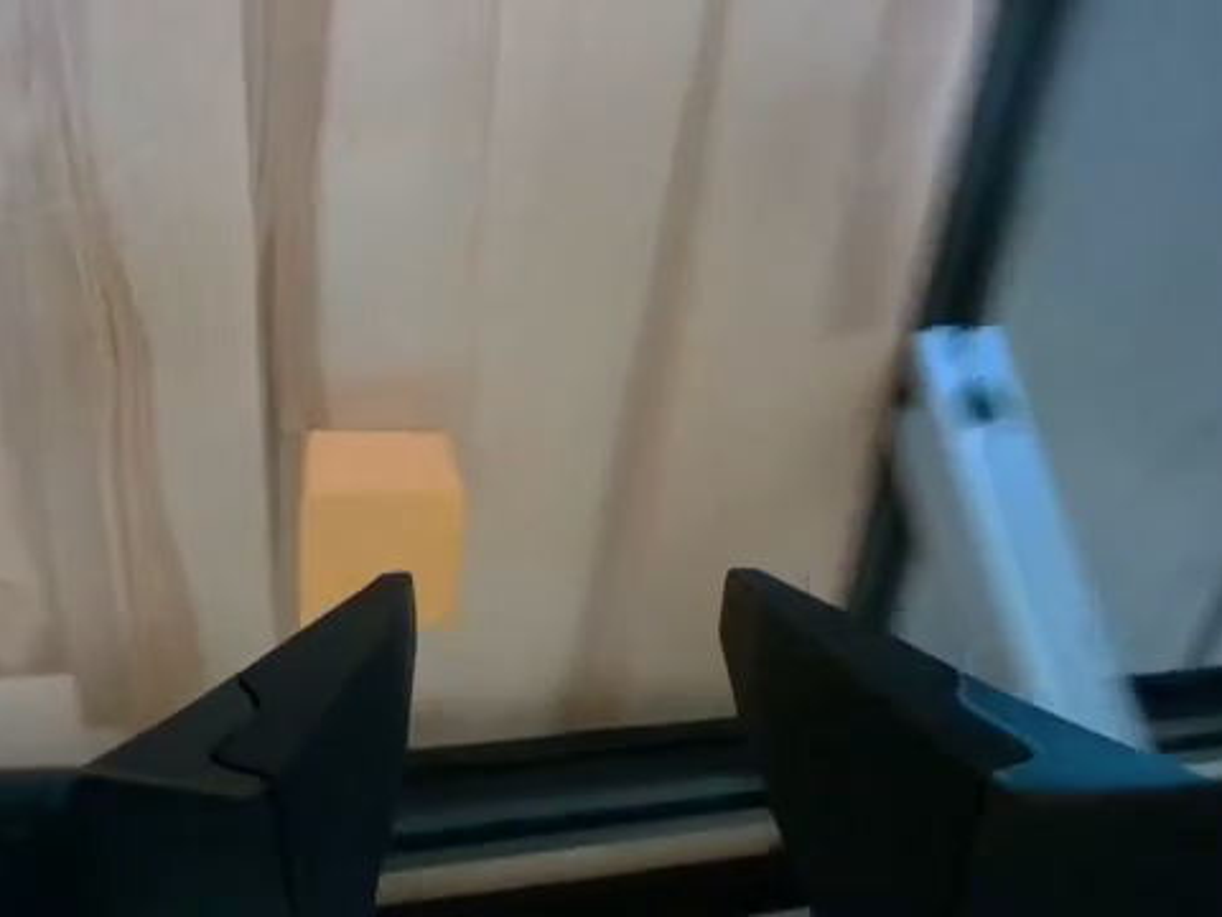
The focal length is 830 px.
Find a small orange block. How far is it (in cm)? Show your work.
Location: (378, 520)
Edge pixels: (299, 528), (464, 528)
Apparent size = 464 − 299 = 165 px
Physical size ≈ 3.1 cm
Distance = focal length × physical size / apparent size = 830 × 3.1 / 165 = 15.6 cm
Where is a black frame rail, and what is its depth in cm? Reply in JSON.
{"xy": [691, 762], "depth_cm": 21.8}
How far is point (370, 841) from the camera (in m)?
0.08
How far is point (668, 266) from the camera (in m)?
0.17
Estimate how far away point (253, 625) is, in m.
0.19
